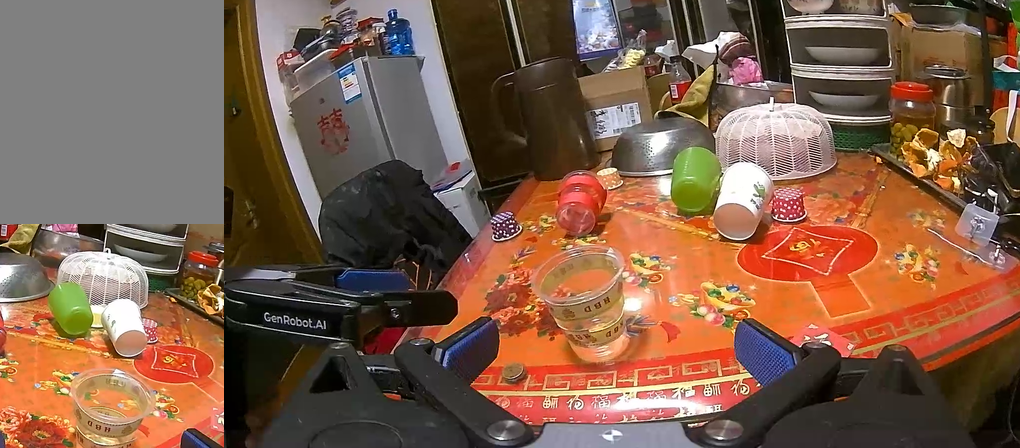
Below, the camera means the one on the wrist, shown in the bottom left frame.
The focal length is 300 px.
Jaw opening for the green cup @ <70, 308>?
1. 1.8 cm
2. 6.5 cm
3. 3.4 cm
2.
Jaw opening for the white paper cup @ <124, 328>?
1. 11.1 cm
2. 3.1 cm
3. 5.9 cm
3.
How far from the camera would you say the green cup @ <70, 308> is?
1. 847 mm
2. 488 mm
2.
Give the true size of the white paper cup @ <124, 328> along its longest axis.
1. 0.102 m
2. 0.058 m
1.
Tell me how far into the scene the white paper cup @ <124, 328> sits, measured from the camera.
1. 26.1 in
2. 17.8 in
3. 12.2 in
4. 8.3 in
2.
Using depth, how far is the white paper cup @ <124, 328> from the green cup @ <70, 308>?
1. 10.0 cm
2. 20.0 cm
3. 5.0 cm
1.
